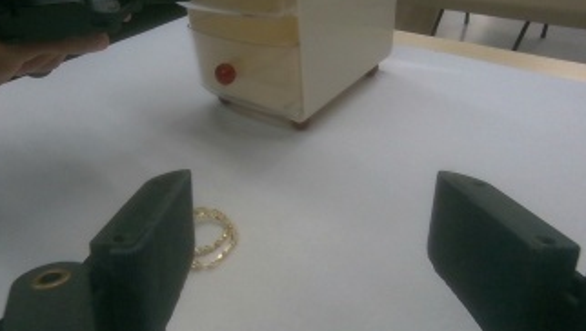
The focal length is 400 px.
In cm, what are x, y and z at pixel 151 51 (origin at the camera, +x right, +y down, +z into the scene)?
(-18.6, -15.0, 51.4)

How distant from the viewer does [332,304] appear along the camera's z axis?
210 mm

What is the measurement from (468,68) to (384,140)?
6.47 inches

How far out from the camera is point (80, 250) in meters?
0.25

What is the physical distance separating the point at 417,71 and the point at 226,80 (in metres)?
0.21

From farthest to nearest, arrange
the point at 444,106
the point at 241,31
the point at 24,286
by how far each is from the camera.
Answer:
the point at 444,106 → the point at 241,31 → the point at 24,286

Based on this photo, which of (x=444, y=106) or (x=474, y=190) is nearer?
(x=474, y=190)

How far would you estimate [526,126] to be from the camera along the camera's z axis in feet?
1.08

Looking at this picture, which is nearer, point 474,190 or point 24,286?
point 24,286

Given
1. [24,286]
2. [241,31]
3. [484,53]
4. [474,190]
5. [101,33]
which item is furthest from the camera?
[484,53]

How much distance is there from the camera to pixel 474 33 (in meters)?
2.17

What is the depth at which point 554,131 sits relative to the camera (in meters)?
0.32

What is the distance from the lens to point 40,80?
0.47 metres

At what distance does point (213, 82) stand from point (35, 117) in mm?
201

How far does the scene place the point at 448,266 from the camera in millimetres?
95

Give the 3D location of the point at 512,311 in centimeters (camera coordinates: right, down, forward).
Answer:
(4.0, 2.7, 7.4)

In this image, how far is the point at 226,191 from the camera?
288mm

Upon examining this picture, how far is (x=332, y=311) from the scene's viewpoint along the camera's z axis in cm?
20.7

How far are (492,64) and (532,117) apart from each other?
106mm

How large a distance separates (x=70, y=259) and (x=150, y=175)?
0.288ft

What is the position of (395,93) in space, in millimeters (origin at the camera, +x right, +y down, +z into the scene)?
(99, -69, 387)

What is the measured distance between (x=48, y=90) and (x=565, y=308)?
51.4 centimetres

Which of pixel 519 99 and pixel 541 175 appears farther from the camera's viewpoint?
pixel 519 99
